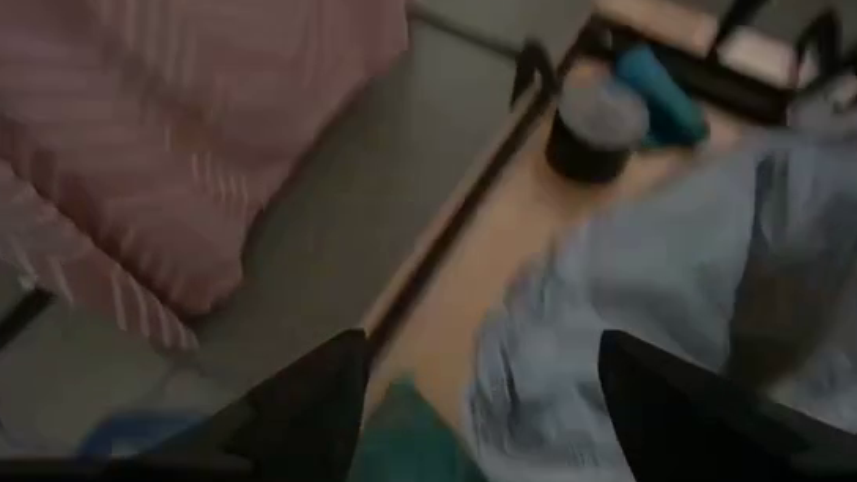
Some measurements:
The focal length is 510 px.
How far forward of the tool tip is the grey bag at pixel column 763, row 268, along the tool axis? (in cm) 18.2 cm
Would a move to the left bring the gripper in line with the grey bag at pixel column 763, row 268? No
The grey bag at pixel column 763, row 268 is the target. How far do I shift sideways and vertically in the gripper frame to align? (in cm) Right: 17.7 cm; down: 4.9 cm
